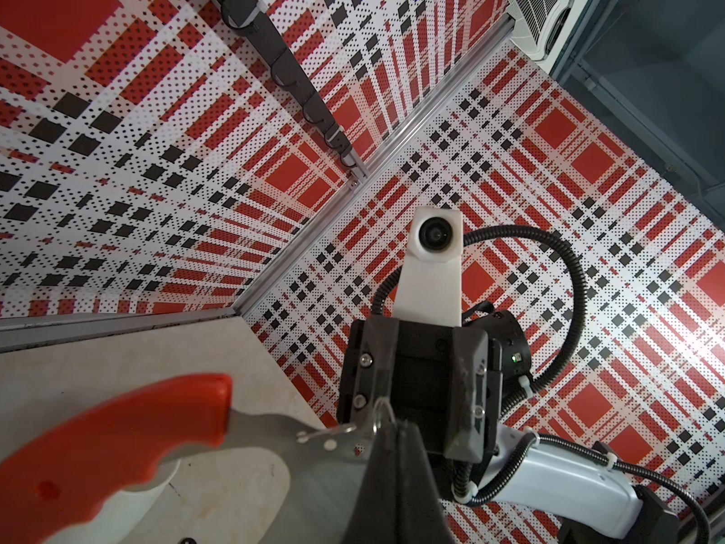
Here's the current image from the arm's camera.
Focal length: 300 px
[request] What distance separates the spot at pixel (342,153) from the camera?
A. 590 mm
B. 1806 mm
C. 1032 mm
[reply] A
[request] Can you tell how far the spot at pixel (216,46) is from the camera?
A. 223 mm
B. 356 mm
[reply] B
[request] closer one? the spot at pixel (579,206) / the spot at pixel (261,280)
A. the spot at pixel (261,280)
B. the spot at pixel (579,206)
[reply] B
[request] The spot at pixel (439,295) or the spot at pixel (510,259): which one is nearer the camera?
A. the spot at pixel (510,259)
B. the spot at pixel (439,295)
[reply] B
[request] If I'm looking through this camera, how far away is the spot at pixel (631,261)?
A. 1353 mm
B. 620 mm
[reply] B
